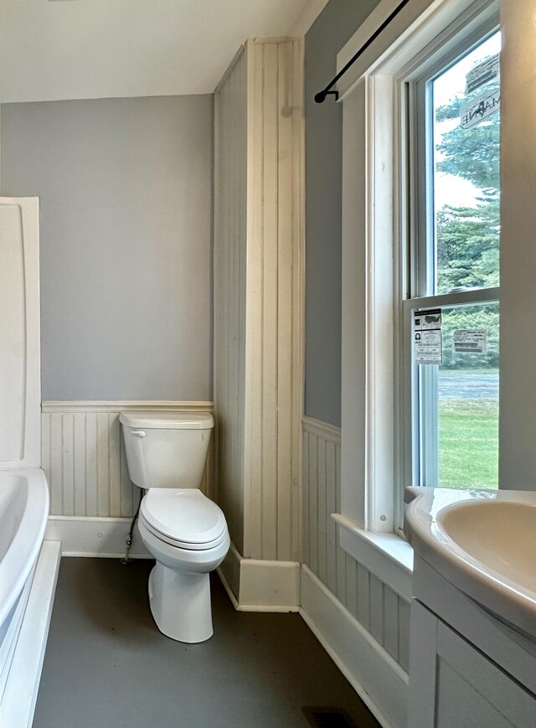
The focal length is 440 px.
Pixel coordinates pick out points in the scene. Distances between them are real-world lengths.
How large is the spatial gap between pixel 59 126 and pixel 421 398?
2.41 m

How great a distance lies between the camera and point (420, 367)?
1432mm

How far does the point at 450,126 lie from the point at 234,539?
1899 millimetres

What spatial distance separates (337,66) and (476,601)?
5.70 feet

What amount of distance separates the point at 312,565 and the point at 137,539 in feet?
3.50

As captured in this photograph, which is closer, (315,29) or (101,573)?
(315,29)

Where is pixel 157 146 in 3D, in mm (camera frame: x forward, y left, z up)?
(2445, 616, 1208)

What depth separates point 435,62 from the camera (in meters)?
1.35

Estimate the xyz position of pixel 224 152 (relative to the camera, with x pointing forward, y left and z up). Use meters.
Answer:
(2.33, 0.23, 1.12)

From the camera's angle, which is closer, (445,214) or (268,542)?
(445,214)

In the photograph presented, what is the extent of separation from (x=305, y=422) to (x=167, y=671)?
1.05 metres

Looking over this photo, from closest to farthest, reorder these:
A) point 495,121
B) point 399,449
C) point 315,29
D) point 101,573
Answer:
1. point 495,121
2. point 399,449
3. point 315,29
4. point 101,573

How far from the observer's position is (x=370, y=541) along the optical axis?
1415 millimetres

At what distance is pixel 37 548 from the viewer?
1.35 metres

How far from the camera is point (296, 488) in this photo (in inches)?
78.7

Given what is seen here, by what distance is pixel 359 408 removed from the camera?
59.5 inches

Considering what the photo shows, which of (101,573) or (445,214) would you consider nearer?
(445,214)

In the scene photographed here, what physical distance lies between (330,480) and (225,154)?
1718mm

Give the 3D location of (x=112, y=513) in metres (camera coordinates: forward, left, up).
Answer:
(2.46, 0.87, -0.83)

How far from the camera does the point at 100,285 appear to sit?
246cm

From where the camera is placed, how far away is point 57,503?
96.7 inches

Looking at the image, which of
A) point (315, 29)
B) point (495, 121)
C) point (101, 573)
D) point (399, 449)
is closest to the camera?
point (495, 121)

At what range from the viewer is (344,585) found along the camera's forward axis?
1.63 meters
